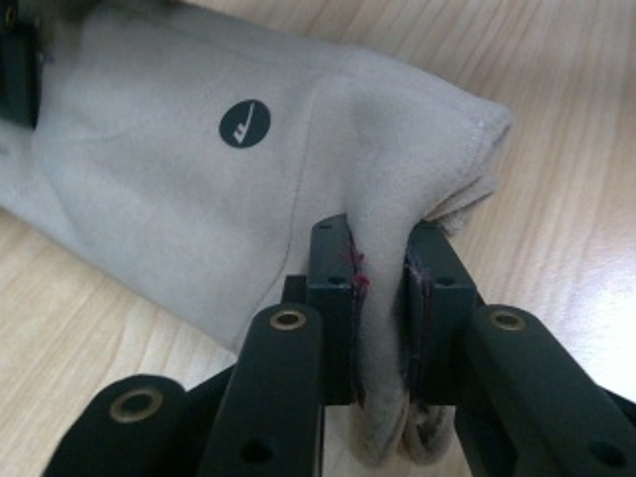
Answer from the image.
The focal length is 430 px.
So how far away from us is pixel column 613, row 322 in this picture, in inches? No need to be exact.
4 in
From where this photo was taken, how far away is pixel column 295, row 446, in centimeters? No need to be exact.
5 cm
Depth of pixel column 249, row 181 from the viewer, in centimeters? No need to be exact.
12 cm
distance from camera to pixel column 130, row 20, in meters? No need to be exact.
0.16 m
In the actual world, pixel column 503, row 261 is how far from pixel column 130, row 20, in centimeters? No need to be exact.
15 cm
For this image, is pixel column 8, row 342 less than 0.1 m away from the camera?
Nope
